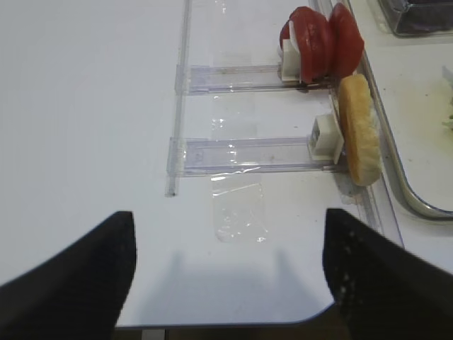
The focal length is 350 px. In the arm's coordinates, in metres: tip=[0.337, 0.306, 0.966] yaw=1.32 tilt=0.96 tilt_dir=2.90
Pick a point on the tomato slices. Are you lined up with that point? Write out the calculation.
Tomato slices: pixel (323, 42)
Going straight down, the gripper lands at: (231, 314)
Error right in the image: about 0.090 m
Error up in the image: about 0.223 m
Image right, in the arm's axes = (cos(yaw), sin(yaw)) = (cos(1.32), sin(1.32)) = (0.248, 0.969)
Image up, in the arm's axes = (-sin(yaw), cos(yaw)) = (-0.969, 0.248)
Move = error right * image right + error up * image up = 0.090 * (0.248, 0.969) + 0.223 * (-0.969, 0.248) = (-0.194, 0.143) m
New position = tip + move = (0.337, 0.306) + (-0.194, 0.143) = (0.143, 0.449) m
Length of the move = sqrt((-0.194)^2 + 0.143^2) = 0.241 m
Lined up (within 0.02 m)? 0.241 >= 0.02, so no
